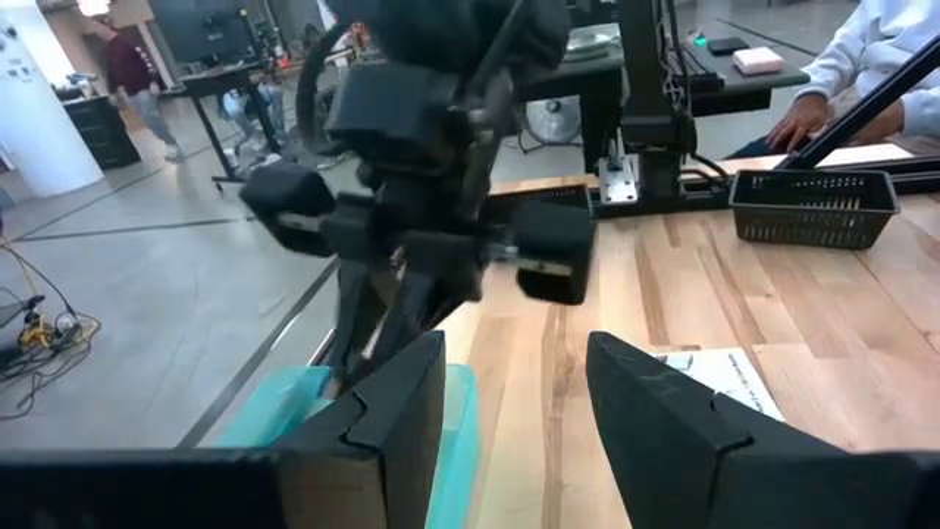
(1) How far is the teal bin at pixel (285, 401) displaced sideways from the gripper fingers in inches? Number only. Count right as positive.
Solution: -6.8
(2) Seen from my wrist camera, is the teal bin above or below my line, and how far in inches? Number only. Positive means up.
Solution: -7.4
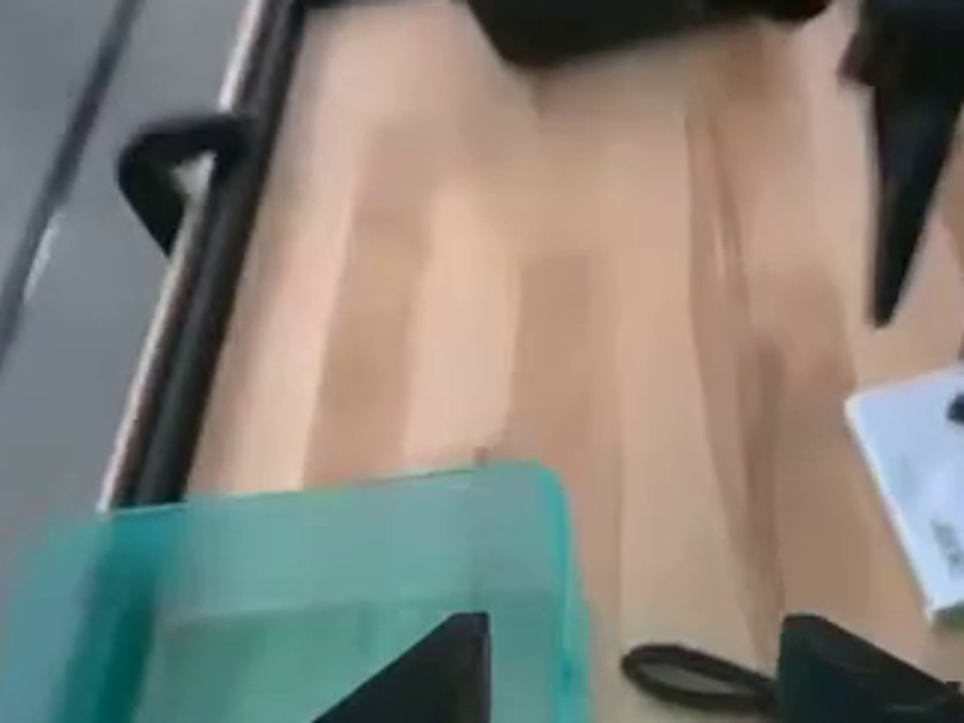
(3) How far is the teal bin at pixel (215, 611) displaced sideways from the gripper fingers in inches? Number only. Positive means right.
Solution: -5.2
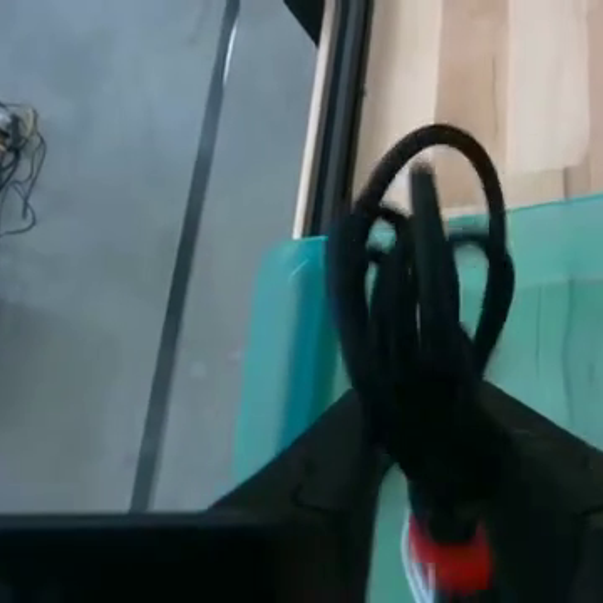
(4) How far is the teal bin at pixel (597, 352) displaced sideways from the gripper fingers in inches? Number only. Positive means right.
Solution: +3.4
